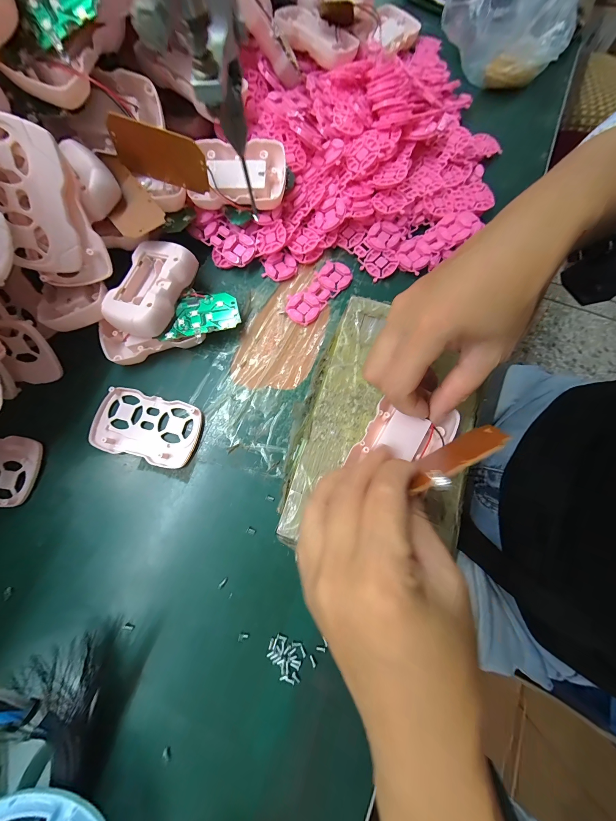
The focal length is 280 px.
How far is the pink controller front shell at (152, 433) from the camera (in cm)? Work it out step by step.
Endpoints: (95, 413), (197, 443)
Physical span ≈ 8.9 cm
Span in pixels = √((197 - 95)² + (443 - 413)²) = 106 px
Distance = focal length × physical span / span in pixels = 280 × 8.9 / 106 = 23.5 cm
